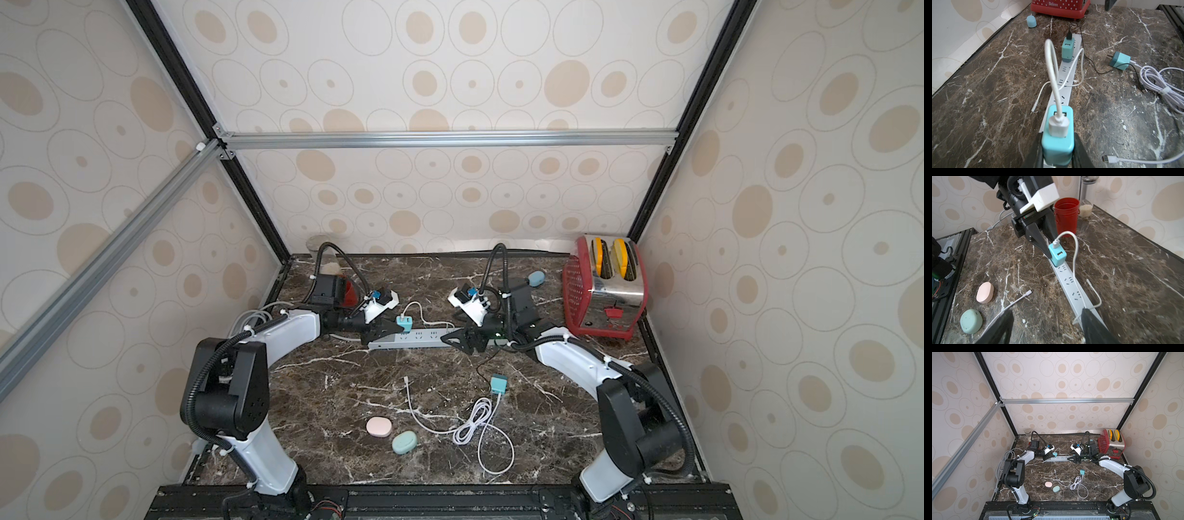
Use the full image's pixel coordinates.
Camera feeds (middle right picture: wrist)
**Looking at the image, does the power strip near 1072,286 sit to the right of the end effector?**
Yes.

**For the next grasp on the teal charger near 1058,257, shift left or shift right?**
right

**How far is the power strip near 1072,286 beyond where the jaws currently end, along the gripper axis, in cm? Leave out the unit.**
14

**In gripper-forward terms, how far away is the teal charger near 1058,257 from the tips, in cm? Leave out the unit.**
12

